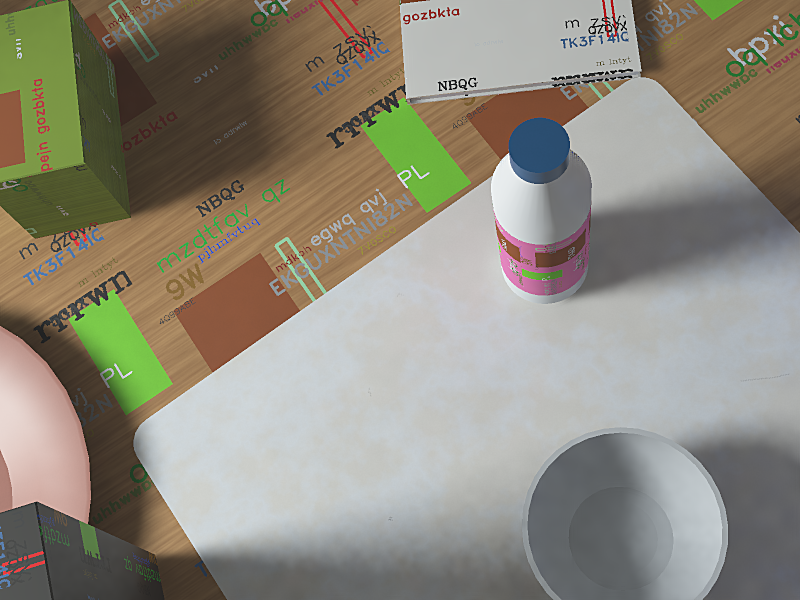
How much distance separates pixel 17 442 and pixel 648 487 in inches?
14.83

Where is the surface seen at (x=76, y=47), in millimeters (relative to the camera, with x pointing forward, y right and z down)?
(756, -198, -155)

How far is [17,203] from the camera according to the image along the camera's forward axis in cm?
75.4

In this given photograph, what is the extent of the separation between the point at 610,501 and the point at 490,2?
0.334 metres

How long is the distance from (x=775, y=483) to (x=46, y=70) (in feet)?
1.615

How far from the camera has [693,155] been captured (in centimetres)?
76.3

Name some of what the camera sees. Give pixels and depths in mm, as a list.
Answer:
- bottle [542,213]: 629 mm

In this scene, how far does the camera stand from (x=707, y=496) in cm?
66.0

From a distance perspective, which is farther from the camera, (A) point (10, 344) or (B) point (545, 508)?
(A) point (10, 344)

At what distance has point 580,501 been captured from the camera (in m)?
0.695

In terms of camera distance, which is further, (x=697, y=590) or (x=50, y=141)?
(x=50, y=141)

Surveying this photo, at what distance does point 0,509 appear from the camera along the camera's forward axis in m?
0.740

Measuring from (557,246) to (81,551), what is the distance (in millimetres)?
289

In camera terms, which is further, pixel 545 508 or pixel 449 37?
pixel 449 37

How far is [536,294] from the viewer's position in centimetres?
72.9

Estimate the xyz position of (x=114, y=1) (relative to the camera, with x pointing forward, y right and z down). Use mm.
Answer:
(858, -199, -208)

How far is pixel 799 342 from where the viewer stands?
71.5cm

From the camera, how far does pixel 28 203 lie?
75.6 cm
